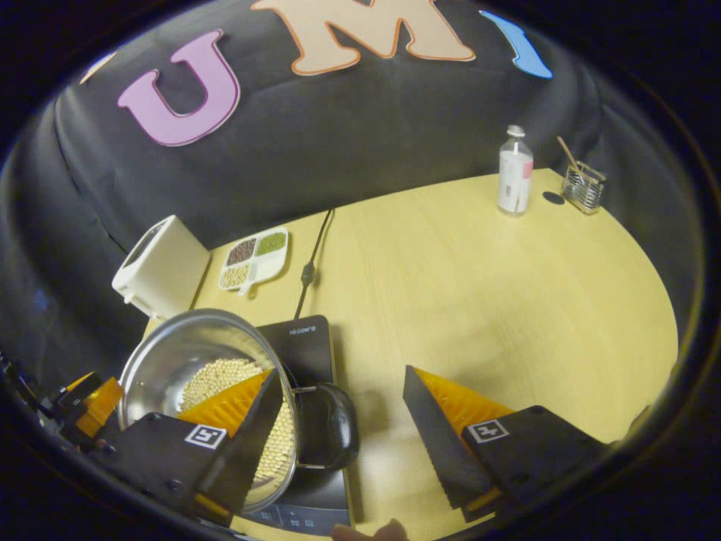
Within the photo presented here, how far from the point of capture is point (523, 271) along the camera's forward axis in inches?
12.05

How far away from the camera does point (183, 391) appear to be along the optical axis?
203 mm

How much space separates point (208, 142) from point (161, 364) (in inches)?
16.75

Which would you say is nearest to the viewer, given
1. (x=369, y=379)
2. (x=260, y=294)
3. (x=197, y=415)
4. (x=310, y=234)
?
(x=197, y=415)

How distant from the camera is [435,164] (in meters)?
0.468

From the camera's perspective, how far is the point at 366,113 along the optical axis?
36.2 cm

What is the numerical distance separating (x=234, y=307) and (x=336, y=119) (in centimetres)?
43.3

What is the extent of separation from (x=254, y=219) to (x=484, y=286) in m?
0.472

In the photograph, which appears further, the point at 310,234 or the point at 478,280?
the point at 310,234

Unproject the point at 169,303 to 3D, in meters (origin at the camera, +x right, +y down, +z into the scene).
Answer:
(-0.345, 0.067, 0.333)

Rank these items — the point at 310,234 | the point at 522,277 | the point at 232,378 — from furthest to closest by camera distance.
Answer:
the point at 310,234, the point at 522,277, the point at 232,378

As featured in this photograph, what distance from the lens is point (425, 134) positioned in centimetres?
40.7

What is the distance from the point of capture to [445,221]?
421 millimetres

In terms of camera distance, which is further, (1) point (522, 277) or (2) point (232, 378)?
(1) point (522, 277)

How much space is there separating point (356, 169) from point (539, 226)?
1.269ft

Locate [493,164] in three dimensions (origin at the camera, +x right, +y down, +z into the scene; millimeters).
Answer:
(331, -293, 476)

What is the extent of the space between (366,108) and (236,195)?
327mm

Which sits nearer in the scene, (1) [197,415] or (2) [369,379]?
(1) [197,415]

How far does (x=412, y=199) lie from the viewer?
492 mm

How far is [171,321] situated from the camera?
20.5 cm

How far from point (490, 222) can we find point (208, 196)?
560 millimetres

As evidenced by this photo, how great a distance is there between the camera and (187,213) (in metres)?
0.420

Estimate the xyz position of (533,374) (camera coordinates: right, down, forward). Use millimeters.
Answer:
(210, 136, 206)
